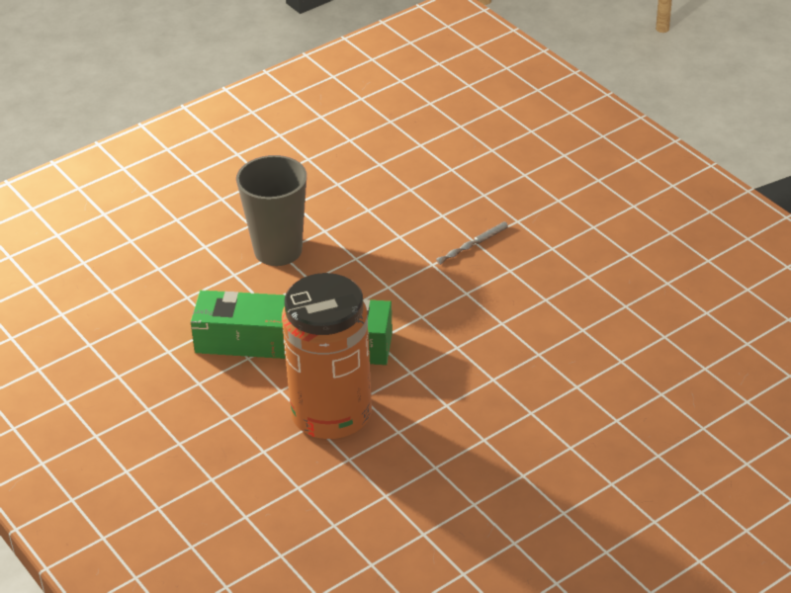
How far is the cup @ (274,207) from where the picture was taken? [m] 1.78 m
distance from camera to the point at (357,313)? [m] 1.58 m
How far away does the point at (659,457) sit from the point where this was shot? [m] 1.63 m
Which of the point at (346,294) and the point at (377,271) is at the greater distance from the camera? the point at (377,271)
